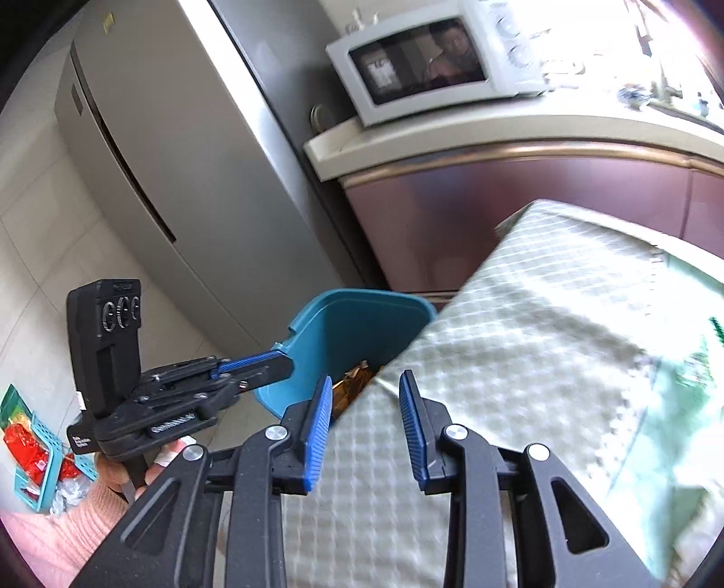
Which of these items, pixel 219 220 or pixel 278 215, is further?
pixel 219 220

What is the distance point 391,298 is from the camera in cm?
33.7

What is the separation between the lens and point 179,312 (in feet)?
3.708

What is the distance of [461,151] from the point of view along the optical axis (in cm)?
38.1

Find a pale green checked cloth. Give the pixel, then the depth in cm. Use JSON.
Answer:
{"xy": [520, 353], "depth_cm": 16.2}

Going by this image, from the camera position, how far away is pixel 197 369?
0.183 meters

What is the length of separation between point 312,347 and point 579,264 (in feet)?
1.132

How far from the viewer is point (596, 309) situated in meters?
0.151

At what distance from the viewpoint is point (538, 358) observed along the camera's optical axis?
154 millimetres

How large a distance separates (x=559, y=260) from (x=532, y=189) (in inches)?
10.67

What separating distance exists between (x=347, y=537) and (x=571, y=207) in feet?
1.198

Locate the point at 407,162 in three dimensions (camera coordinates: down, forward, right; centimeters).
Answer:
(-26.4, 43.1, 7.7)

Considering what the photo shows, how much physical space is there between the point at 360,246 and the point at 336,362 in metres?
0.318

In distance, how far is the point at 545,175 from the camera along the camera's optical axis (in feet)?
1.138

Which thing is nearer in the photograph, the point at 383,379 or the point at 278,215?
the point at 383,379

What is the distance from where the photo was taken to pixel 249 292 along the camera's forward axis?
752 millimetres

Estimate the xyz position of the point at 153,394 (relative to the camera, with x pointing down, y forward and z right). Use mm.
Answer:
(52, 135, -135)

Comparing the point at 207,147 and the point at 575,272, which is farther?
the point at 207,147
